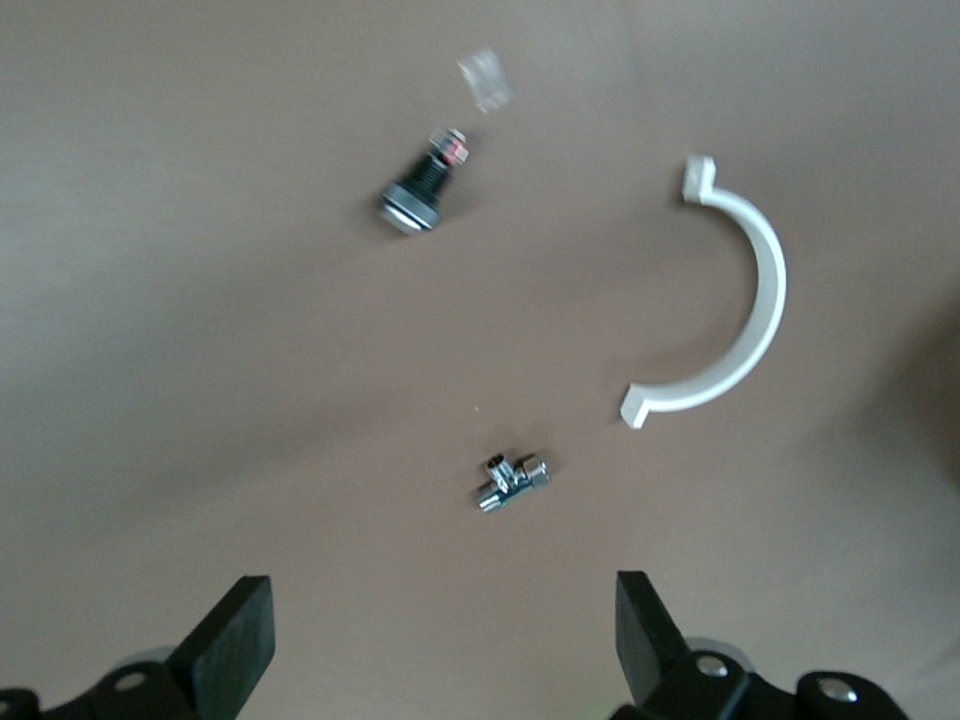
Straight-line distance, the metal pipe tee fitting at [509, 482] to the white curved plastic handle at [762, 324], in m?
0.224
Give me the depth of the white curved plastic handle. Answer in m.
0.430
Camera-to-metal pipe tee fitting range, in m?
0.450
